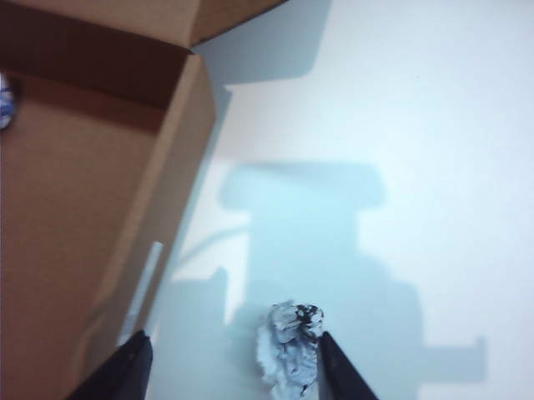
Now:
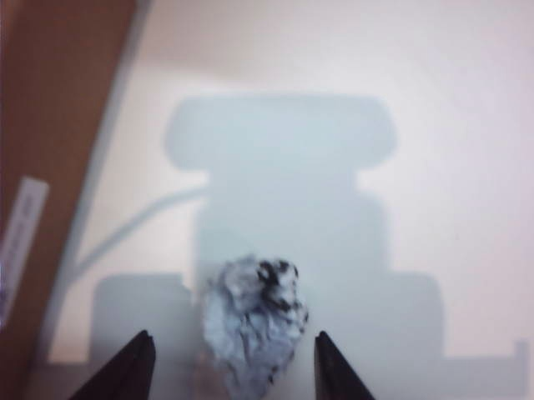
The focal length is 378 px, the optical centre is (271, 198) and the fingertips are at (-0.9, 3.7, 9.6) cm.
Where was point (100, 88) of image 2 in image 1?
[191, 176]
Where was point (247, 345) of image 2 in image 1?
[286, 367]
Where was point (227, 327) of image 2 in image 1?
[272, 353]
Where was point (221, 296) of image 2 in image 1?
[269, 329]
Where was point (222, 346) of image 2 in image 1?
[269, 366]
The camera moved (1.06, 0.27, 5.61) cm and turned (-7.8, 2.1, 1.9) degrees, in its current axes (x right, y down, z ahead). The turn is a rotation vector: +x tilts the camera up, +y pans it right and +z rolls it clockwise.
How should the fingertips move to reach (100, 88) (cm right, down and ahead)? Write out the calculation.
Same point in image 1: (191, 176)
Lens distortion: small
With the camera's turn undone = (191, 176) rotated by (7.8, -2.1, -1.9) degrees = (173, 126)
Disparity in x = 173 - 100 = 73 px
Pixels from centre = 173 - 271 = -98 px
Depth = (focal length × move right - pixels from centre × move ahead) / disparity = (378 × 1.06 - (-98) × 5.61) / 73 = (400.68 - (-549.78)) / 73 = 950.46 / 73 = 13.0 cm
Right of the camera = (x - centre x) × depth / focal length = (100 - 271) × 13.0 / 378 = -5.9 cm
Down from the camera = (y - centre y) × depth / focal length = (88 - 198) × 13.0 / 378 = -3.8 cm
Offset = (right, down, depth) - fingertips = (-5.9, -3.8, 13.0) - (-0.9, 3.7, 9.6) = (-5.0, -7.5, 3.4) cm
Would closing now pinch that exact spot? no
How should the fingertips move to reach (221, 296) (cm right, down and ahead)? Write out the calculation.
Same point in image 1: (269, 329)
Lens distortion: small
With the camera's turn undone = (269, 329) rotated by (7.8, -2.1, -1.9) degrees = (259, 274)
Disparity in x = 259 - 221 = 38 px
Pixels from centre = 259 - 271 = -12 px
Depth = (focal length × move right - pixels from centre × move ahead) / disparity = (378 × 1.06 - (-12) × 5.61) / 38 = (400.68 - (-67.32)) / 38 = 468 / 38 = 12.3 cm
Right of the camera = (x - centre x) × depth / focal length = (221 - 271) × 12.3 / 378 = -1.6 cm
Down from the camera = (y - centre y) × depth / focal length = (296 - 198) × 12.3 / 378 = 3.2 cm
Offset = (right, down, depth) - fingertips = (-1.6, 3.2, 12.3) - (-0.9, 3.7, 9.6) = (-0.7, -0.5, 2.7) cm
Would closing now pinch that exact spot? no
